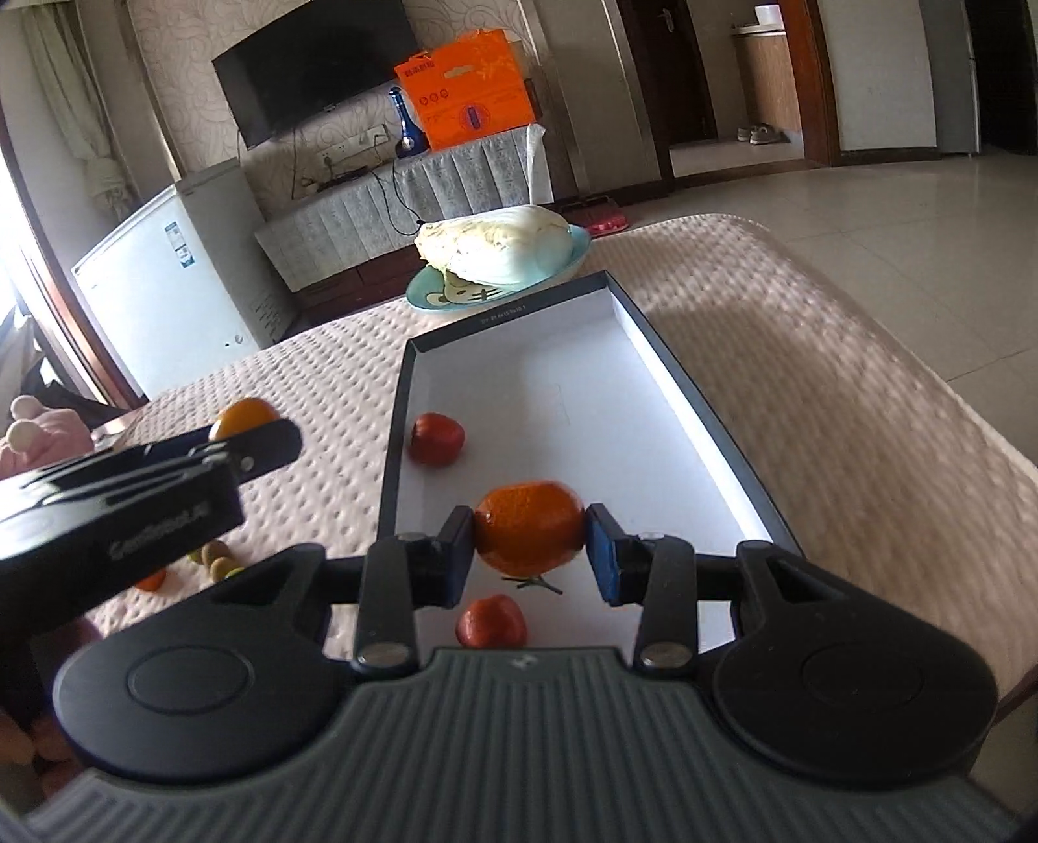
At the same range, which of the orange bag located at (x=466, y=89) or the small red fruit located at (x=438, y=437) would return fewer points to a depth camera?
The small red fruit
Would the small red fruit located at (x=438, y=437) take up less room on the table than the orange bag located at (x=466, y=89)?
Yes
Which direction should the small red fruit located at (x=438, y=437) be pushed, toward the camera or away from the camera, so it ends up the same distance from the lens as the tangerine located at (x=527, y=525)?
Toward the camera
